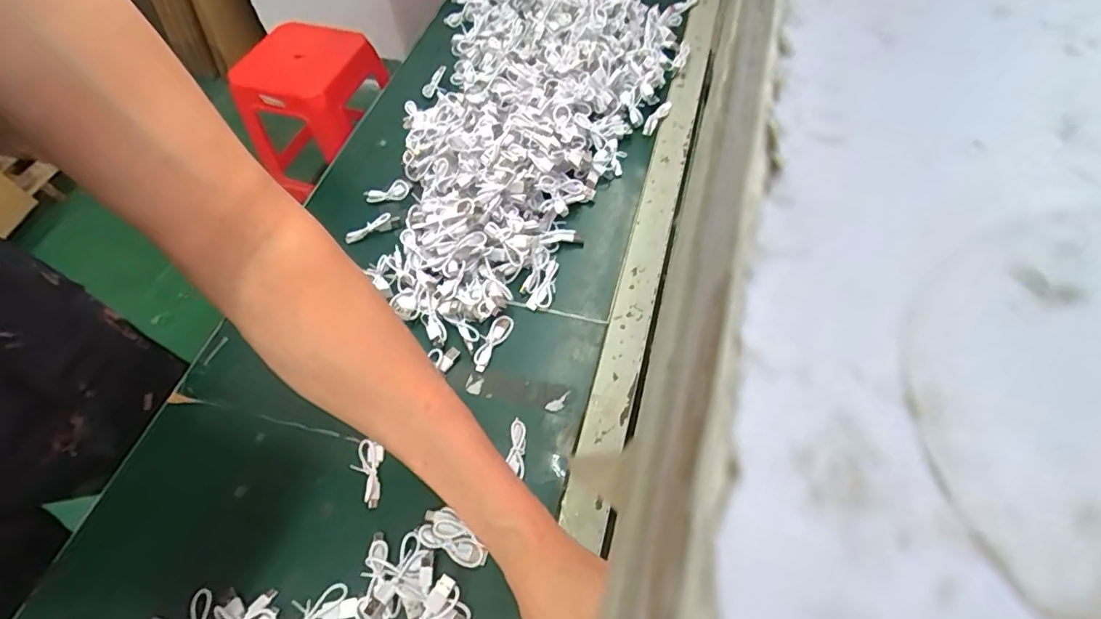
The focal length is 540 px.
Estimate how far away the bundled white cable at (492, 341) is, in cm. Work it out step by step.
Edges: (508, 316), (475, 371)
Actual size ~ 6.4 cm
Size in the image = sqrt((508 - 475)**2 + (371 - 316)**2) = 64 px
Distance = focal length * actual size / size in the image = 540 * 6.4 / 64 = 54.0 cm
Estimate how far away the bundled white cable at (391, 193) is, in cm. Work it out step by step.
Edges: (367, 202), (411, 184)
Actual size ~ 5.9 cm
Size in the image = sqrt((411 - 367)**2 + (202 - 184)**2) = 48 px
Distance = focal length * actual size / size in the image = 540 * 5.9 / 48 = 66.4 cm
